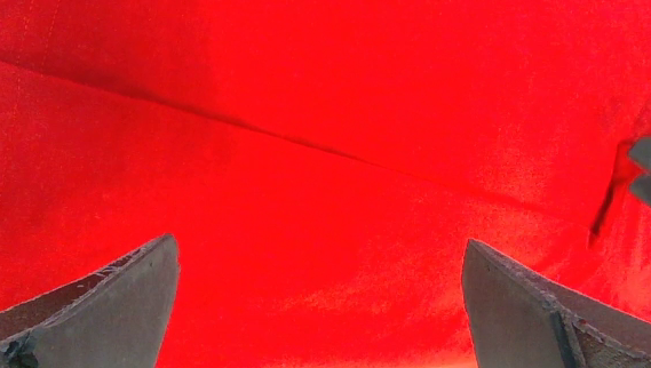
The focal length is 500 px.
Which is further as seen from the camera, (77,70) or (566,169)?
(566,169)

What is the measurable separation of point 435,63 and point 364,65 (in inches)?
1.64

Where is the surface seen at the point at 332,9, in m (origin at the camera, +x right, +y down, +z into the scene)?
(0.003, -0.071, 0.202)

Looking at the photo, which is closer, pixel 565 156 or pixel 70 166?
pixel 70 166

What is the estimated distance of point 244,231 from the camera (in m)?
0.205

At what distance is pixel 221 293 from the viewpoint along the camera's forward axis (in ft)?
0.674

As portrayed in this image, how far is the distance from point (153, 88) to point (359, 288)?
13.8cm

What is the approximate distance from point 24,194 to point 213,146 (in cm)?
6.5

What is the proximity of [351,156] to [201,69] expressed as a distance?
0.257ft

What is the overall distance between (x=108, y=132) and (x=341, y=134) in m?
0.096

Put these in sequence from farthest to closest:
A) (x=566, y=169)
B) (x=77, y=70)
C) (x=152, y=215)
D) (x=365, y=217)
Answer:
(x=566, y=169), (x=365, y=217), (x=152, y=215), (x=77, y=70)

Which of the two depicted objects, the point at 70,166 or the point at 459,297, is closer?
the point at 70,166

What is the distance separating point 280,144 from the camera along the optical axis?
0.204 m

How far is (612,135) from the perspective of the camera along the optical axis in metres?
0.338

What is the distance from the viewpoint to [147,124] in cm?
17.3

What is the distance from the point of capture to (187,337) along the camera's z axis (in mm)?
201

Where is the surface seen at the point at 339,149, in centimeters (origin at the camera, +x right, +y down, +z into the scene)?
(0.6, -1.5, 22.0)

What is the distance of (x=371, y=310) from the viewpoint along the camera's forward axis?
10.10 inches

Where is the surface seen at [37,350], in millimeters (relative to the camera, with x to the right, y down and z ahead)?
(-44, 25, 74)

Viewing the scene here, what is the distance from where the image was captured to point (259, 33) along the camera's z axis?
188 mm

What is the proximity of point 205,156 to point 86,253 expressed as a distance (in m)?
0.054

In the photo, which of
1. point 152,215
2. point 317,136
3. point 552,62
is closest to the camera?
point 152,215

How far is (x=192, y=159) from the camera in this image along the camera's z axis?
0.185m
